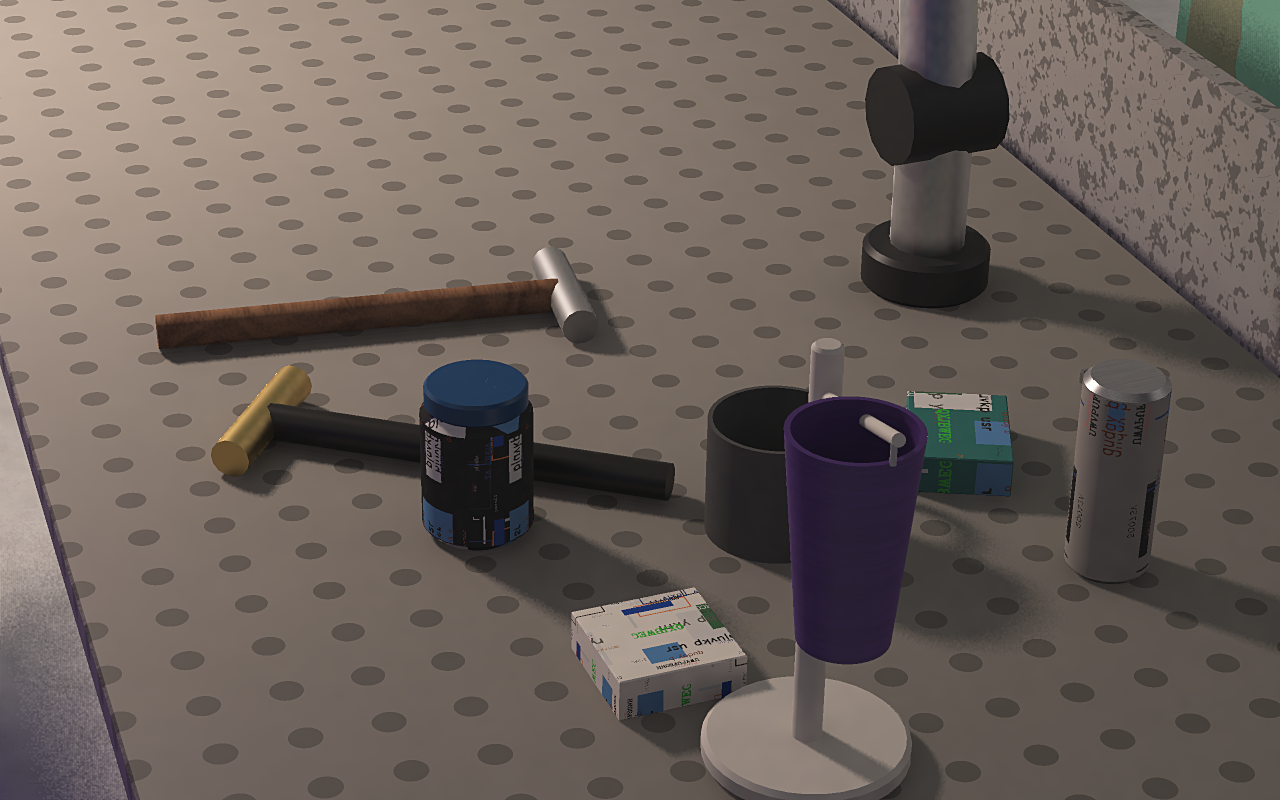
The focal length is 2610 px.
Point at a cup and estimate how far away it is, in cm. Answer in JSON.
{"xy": [849, 523], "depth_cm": 120.2}
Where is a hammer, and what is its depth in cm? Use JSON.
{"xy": [395, 310], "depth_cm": 189.3}
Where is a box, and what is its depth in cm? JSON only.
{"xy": [965, 443], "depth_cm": 171.5}
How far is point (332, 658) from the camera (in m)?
1.532
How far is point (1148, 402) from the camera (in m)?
1.552
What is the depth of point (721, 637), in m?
1.510
